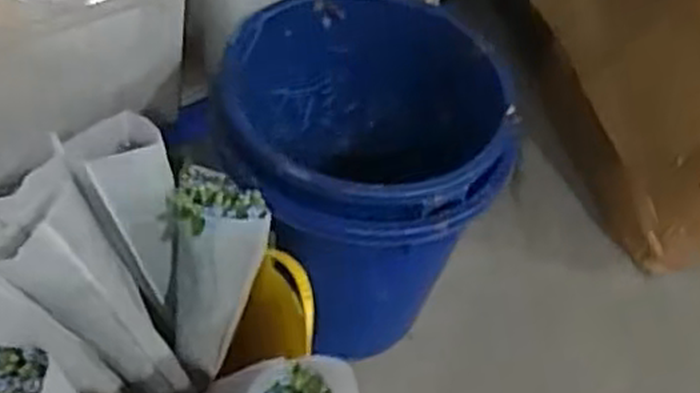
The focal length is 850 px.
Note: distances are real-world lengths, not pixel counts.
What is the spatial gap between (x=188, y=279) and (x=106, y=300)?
0.398ft

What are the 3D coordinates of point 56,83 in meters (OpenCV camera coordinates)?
(-0.431, -0.167, 1.241)

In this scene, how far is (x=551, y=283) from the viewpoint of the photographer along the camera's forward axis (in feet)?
5.319

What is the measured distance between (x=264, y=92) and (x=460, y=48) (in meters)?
0.332

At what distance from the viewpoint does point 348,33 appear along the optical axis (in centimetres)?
139.5

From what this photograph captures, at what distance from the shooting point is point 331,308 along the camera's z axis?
129.9cm

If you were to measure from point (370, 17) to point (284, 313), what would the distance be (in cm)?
50.6

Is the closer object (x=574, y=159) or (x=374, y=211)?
(x=374, y=211)

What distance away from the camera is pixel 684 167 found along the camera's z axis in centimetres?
158.4

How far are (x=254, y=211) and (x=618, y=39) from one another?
852 millimetres

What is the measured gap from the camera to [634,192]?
5.485 feet

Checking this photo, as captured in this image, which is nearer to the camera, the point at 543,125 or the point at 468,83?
the point at 468,83

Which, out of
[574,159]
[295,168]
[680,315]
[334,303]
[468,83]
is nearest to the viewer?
[295,168]

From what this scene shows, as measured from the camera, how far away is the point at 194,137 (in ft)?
5.347

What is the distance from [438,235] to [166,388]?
1.451 ft

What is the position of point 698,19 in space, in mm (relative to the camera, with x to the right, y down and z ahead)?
(618, -315, 1513)

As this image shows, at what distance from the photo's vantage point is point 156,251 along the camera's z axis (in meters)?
1.179

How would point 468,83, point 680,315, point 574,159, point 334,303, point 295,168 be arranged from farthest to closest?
1. point 574,159
2. point 680,315
3. point 468,83
4. point 334,303
5. point 295,168

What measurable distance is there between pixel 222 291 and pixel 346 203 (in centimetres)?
21.2

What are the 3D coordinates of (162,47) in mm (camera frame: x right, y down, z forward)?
(-281, -223, 1262)

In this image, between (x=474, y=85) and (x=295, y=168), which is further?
(x=474, y=85)

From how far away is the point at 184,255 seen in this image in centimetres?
113.5

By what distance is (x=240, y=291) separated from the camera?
117.3cm
